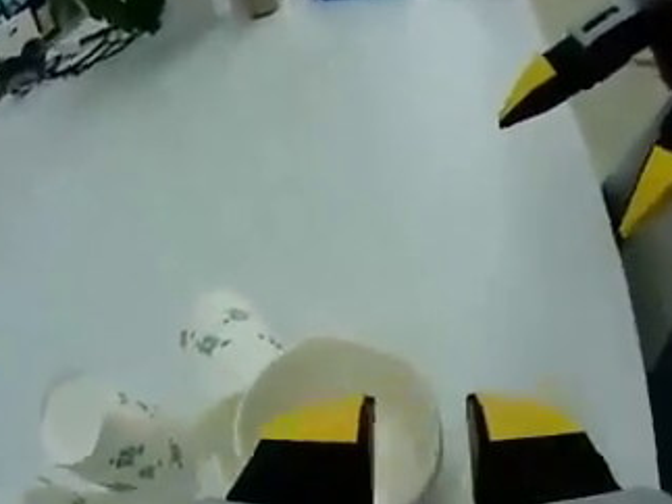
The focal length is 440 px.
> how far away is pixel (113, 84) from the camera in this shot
644 mm
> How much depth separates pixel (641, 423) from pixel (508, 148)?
154 mm
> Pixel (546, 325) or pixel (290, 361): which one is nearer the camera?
pixel (290, 361)
